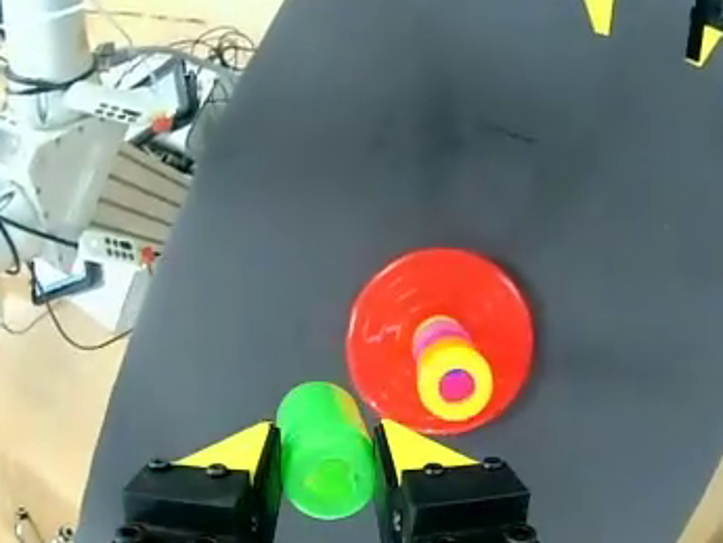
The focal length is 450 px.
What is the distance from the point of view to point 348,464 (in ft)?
0.33

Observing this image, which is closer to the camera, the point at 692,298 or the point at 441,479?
the point at 441,479

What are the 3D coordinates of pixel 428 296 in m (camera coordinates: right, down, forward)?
(0.060, 0.022, 0.394)

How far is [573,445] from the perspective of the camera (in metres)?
0.37

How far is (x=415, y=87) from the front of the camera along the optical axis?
43.5cm

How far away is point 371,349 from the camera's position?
403 millimetres

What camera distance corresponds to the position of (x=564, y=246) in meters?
0.39

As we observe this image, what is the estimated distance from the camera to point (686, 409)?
349 mm

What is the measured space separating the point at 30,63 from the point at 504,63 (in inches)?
23.12

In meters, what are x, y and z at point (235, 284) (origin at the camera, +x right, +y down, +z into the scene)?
(-0.133, 0.013, 0.458)

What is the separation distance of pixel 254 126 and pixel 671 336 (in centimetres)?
49.7

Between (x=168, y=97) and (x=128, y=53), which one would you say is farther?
(x=168, y=97)

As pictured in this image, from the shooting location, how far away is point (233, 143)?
471 mm

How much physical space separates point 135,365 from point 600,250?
1.731 ft

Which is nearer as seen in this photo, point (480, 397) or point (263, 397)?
point (480, 397)

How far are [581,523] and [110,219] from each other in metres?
0.77

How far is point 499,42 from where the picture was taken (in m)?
0.42

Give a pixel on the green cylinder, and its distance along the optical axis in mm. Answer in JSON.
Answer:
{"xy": [327, 449], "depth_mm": 101}
